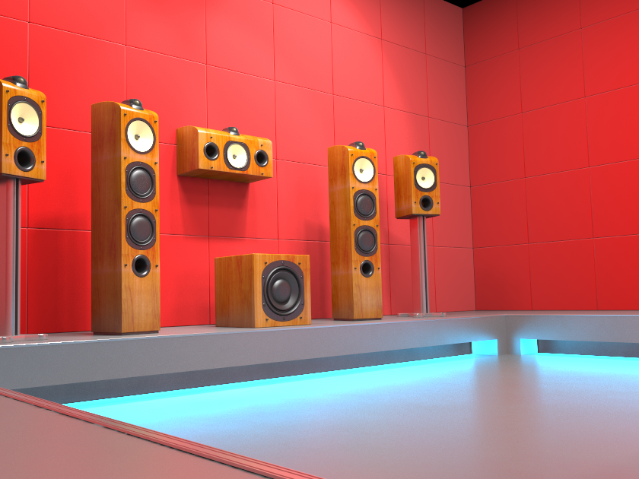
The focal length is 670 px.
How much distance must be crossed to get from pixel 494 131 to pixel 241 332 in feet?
10.6

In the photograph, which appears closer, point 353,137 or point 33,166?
point 33,166

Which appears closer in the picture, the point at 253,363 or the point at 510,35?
the point at 253,363

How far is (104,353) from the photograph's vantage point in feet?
8.33

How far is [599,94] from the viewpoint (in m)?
4.74

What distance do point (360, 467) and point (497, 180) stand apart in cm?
412

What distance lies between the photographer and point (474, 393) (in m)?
2.66

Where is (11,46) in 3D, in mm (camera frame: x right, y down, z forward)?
(-1461, -913, 3169)

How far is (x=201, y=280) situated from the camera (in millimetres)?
3762

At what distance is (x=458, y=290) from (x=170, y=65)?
9.26 ft

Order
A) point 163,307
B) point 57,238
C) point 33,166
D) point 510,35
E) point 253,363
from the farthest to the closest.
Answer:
point 510,35
point 163,307
point 57,238
point 253,363
point 33,166

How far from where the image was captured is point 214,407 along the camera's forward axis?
2.46 metres

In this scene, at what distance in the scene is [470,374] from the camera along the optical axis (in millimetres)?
3277

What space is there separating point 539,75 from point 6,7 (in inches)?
144

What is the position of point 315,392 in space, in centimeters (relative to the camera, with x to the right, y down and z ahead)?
(-2, 63, 277)

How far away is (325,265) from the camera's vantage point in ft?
14.4

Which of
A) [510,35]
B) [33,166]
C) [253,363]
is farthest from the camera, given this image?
[510,35]

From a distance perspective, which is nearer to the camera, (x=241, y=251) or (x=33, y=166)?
(x=33, y=166)

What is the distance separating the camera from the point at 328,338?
3298mm

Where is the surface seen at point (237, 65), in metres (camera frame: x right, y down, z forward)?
(-0.49, -1.04, 4.05)

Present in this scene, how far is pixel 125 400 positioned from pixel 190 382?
38cm

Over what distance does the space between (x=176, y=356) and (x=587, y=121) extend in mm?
3469

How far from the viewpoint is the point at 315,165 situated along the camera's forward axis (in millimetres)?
4403
